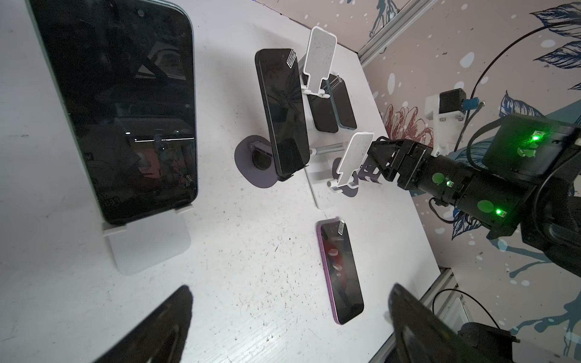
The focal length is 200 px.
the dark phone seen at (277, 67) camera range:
25 cm
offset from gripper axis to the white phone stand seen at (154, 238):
left: 14 cm, down: 6 cm
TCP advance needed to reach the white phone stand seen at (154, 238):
10 cm
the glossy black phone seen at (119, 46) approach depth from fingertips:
7 cm
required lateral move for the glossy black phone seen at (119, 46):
left
